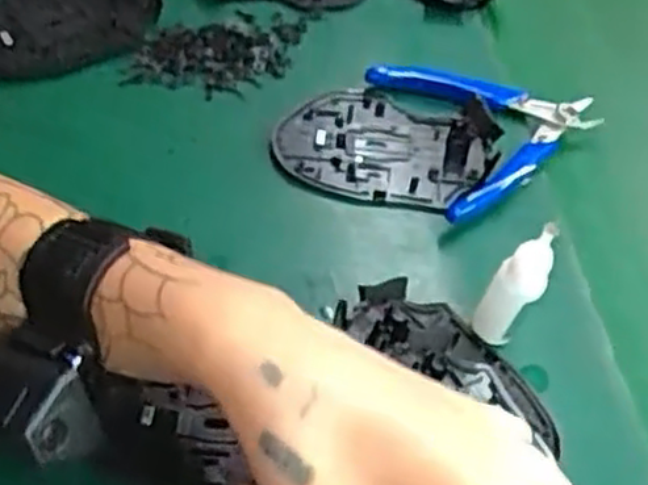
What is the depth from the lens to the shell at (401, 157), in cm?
48.9
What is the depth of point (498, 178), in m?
0.490
